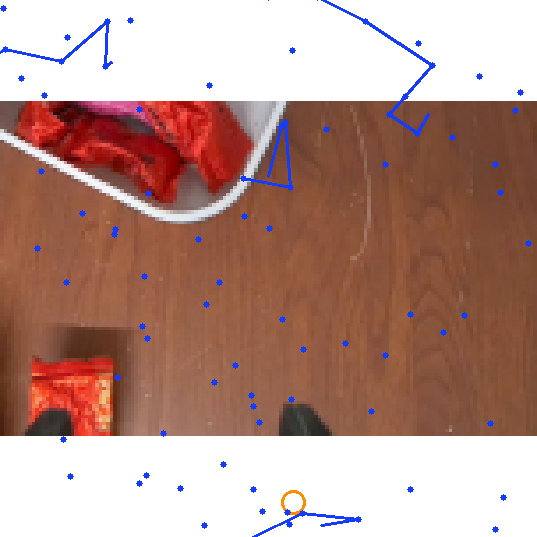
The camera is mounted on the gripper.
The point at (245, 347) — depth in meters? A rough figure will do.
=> 0.33 metres
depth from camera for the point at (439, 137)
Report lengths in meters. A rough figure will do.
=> 0.35 metres
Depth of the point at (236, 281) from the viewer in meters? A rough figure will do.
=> 0.33 metres
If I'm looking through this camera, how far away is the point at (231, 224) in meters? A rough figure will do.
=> 0.33 metres
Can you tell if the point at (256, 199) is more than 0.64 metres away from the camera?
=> No
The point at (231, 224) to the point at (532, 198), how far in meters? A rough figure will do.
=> 0.21 metres
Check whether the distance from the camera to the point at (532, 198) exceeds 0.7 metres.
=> No
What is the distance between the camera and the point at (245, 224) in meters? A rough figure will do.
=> 0.33 metres
